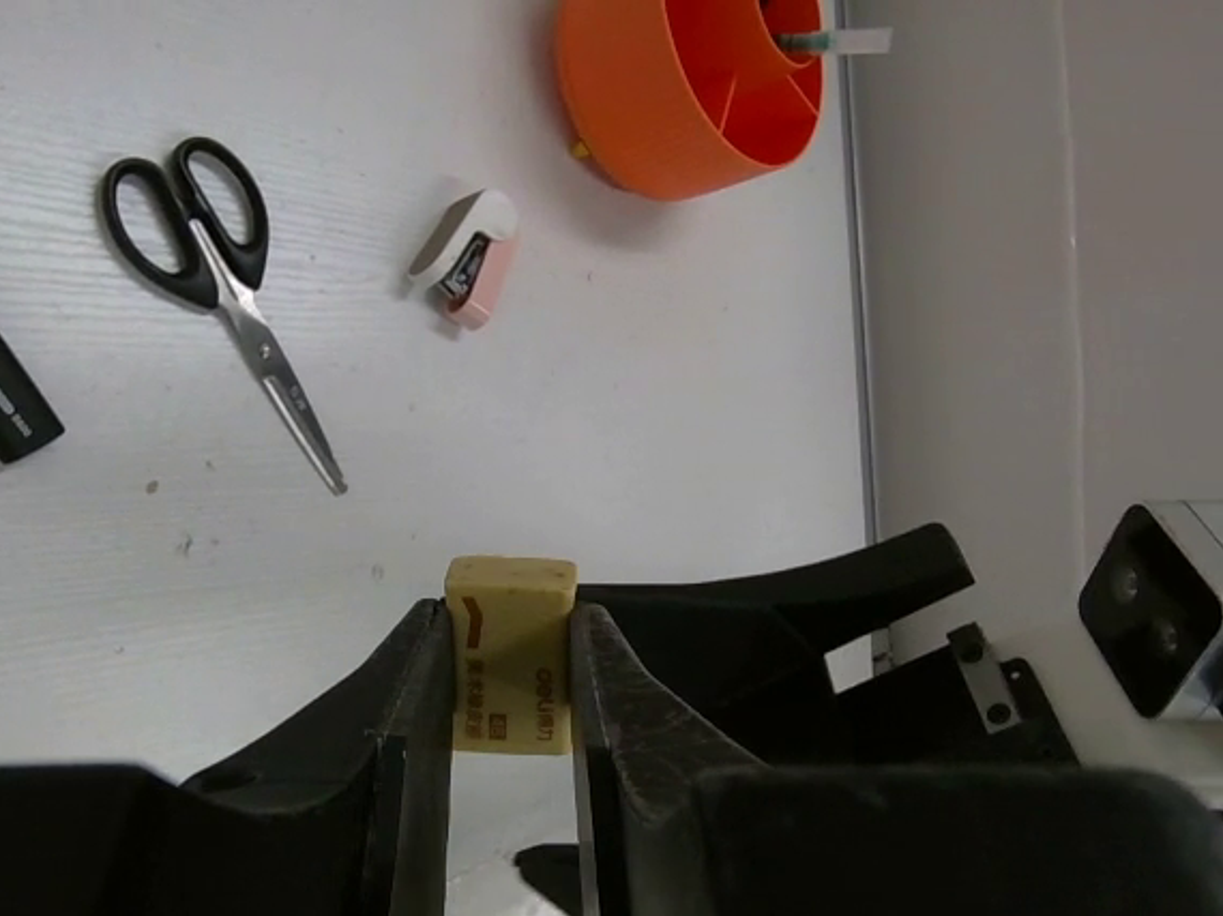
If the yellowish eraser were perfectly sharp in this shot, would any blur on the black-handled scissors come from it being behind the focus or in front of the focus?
behind the focus
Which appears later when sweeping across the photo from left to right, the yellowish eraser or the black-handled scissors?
the yellowish eraser
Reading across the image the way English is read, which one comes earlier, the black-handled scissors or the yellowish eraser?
the black-handled scissors
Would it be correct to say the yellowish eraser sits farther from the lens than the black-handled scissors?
no
